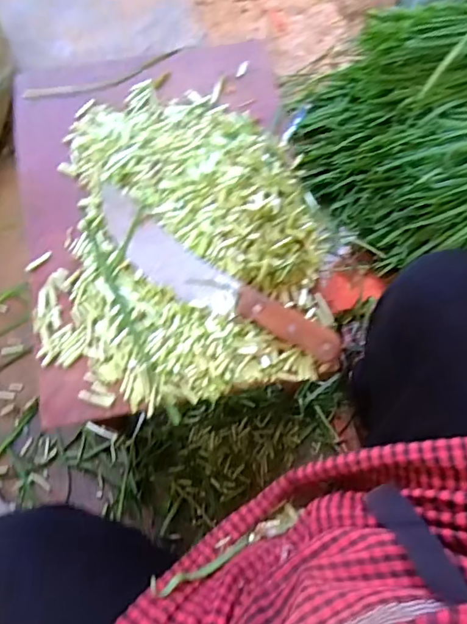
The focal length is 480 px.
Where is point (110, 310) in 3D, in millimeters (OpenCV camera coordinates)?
(-132, -2, 517)

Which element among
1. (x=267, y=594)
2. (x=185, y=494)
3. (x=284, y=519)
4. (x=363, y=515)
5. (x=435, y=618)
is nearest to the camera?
(x=435, y=618)

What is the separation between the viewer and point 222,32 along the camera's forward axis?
965mm

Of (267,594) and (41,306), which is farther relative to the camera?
(41,306)

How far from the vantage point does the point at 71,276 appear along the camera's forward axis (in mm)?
528

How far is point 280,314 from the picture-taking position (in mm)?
501

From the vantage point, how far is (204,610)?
1.329 feet

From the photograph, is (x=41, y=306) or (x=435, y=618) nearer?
(x=435, y=618)

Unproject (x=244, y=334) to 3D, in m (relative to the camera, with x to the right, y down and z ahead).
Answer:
(0.012, 0.023, 0.504)

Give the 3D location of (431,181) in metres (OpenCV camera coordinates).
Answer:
(0.306, -0.201, 0.743)

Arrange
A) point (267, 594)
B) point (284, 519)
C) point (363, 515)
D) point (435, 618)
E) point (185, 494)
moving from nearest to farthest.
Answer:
point (435, 618) → point (267, 594) → point (363, 515) → point (284, 519) → point (185, 494)

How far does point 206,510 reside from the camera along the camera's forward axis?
737mm

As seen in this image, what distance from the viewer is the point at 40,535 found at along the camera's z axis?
0.443 m

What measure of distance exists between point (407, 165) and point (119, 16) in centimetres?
64.9

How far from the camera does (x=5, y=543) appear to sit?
16.54 inches

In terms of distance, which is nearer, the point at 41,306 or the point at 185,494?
the point at 41,306

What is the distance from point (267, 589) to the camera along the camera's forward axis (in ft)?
1.256

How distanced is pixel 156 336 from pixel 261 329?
0.111 m

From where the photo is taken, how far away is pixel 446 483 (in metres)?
0.397

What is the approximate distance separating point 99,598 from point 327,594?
244mm

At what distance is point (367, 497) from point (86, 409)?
0.285 metres

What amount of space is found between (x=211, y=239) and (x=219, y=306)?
2.83 inches

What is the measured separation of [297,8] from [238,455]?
882 millimetres
